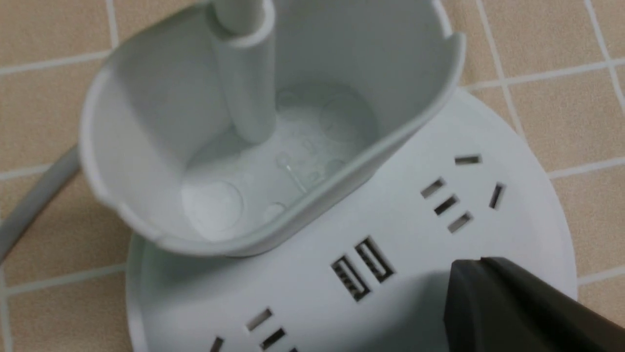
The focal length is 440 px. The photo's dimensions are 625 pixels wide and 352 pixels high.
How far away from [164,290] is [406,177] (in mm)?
73

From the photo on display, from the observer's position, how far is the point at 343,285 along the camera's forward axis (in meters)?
0.119

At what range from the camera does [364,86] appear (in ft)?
0.389

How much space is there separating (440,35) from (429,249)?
6.3 centimetres

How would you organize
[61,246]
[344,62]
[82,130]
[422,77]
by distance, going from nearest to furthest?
[82,130] < [422,77] < [344,62] < [61,246]

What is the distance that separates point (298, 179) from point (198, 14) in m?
0.060

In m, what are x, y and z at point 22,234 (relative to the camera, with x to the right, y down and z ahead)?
(-0.098, 0.018, 0.149)

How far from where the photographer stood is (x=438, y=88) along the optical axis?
0.079m

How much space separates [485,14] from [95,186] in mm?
159

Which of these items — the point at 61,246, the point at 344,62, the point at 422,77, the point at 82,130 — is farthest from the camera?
the point at 61,246

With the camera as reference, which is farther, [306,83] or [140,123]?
[306,83]

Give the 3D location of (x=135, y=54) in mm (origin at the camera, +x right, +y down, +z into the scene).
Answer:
(-29, -20, 71)

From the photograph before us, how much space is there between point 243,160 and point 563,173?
118 mm

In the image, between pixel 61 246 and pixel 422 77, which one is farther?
pixel 61 246

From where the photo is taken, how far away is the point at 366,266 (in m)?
0.121

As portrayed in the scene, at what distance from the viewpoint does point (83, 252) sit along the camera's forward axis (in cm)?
15.1

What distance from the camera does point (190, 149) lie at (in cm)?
11.5

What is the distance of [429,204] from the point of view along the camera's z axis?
12.5 cm

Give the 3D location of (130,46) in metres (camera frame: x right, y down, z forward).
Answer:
(-0.029, -0.021, 0.069)

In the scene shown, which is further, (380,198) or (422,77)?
(380,198)

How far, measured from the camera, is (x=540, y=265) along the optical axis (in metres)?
0.125

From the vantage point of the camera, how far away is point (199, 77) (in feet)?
0.289

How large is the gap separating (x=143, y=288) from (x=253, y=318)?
30mm
